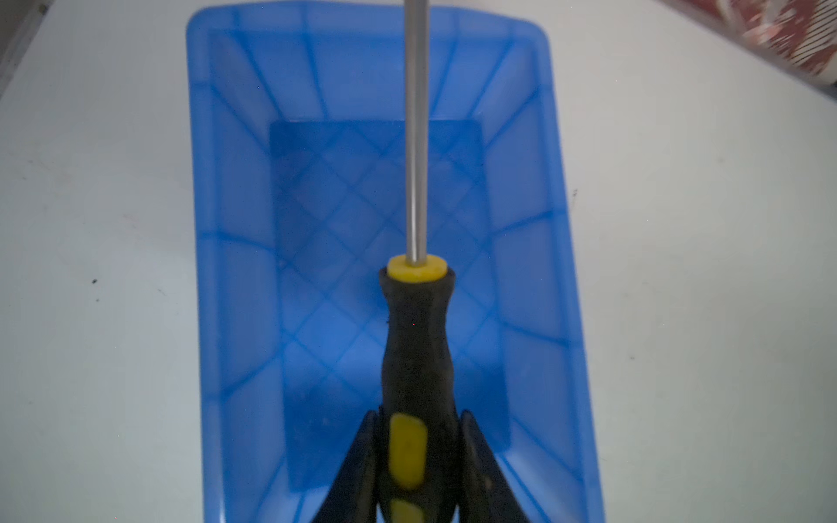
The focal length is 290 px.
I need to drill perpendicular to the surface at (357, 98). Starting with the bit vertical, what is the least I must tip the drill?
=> 86 degrees
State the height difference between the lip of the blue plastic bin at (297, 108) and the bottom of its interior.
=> 2.2 inches
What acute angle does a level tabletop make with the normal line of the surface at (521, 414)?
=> 2 degrees
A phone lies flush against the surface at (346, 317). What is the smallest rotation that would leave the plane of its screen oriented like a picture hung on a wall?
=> 89 degrees
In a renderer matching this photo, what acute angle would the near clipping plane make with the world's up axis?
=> 81 degrees
